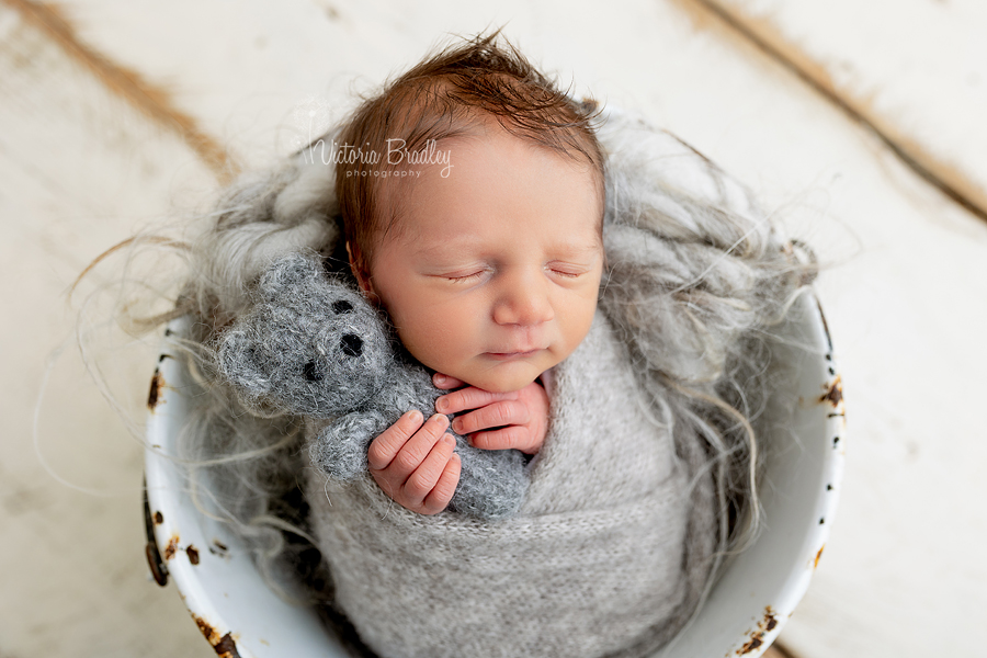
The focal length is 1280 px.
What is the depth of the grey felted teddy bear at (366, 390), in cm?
44.0
